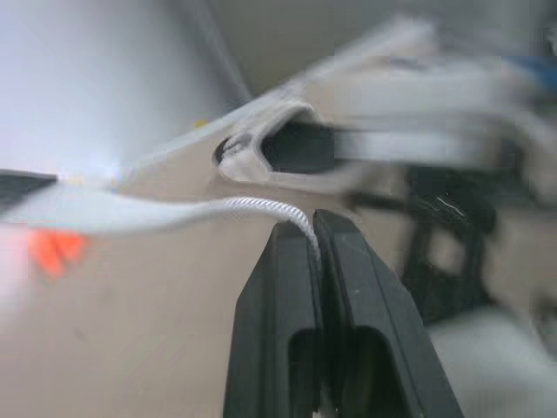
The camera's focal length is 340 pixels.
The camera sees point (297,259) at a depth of 2.7 in.
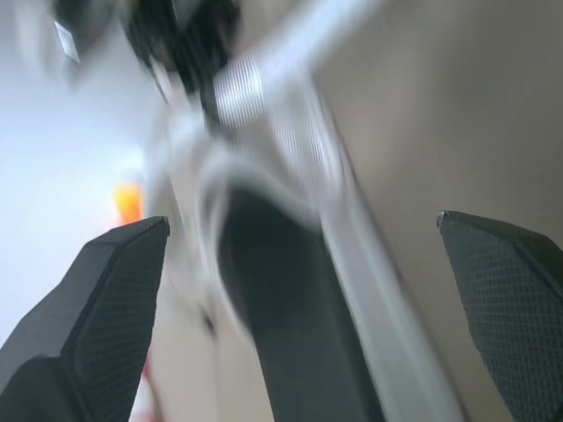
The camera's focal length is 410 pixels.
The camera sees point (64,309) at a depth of 2.4 in.
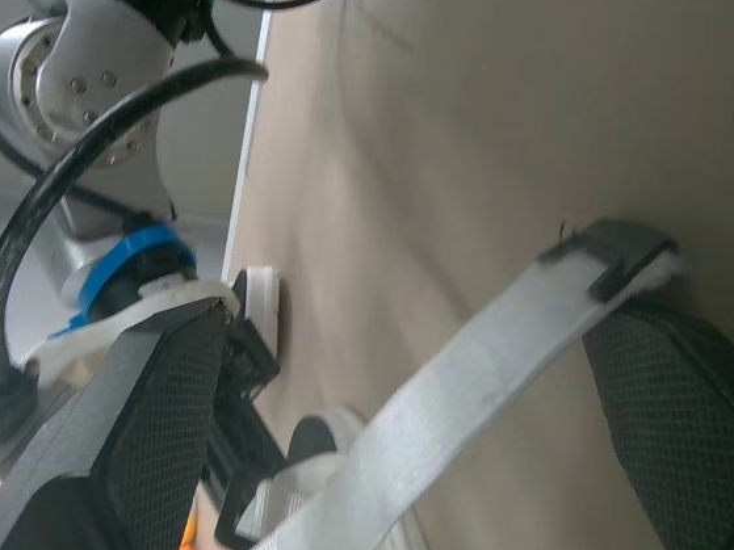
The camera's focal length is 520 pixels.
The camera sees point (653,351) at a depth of 3.0 in.
